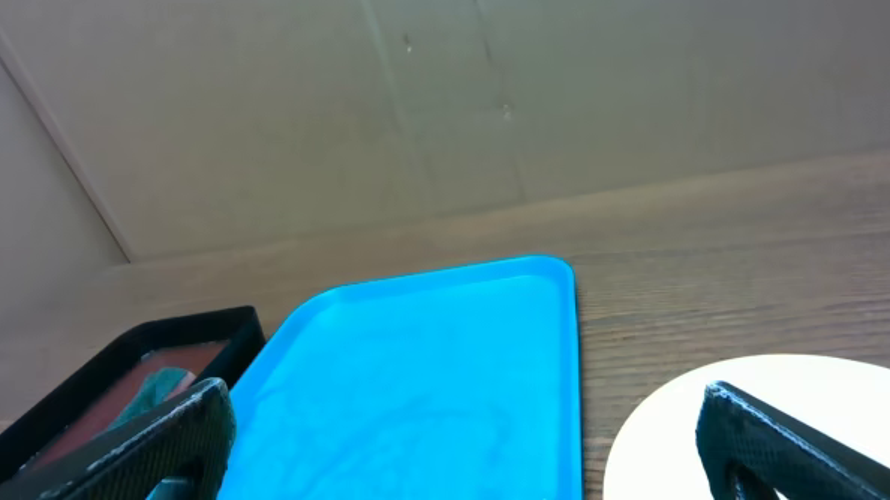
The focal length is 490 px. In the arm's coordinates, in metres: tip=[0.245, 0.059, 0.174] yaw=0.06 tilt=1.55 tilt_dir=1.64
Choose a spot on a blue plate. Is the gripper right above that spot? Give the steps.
Blue plate: pixel (405, 395)
Spot straight below the gripper: below the picture
Gap right in the picture ~ -0.103 m
Gap up in the picture ~ 0.214 m
Picture right, in the arm's axes = (cos(yaw), sin(yaw)) = (cos(0.06), sin(0.06)) = (0.998, 0.060)
Picture up, in the arm's axes = (-sin(yaw), cos(yaw)) = (-0.060, 0.998)
Move = gap right * picture right + gap up * picture up = -0.103 * (0.998, 0.060) + 0.214 * (-0.060, 0.998) = (-0.116, 0.207) m
Target = tip + move = (0.245, 0.059) + (-0.116, 0.207) = (0.129, 0.266) m
Length of the move = sqrt((-0.116)**2 + 0.207**2) = 0.237 m
Lined up (within 0.02 m)? 0.237 >= 0.02, so no
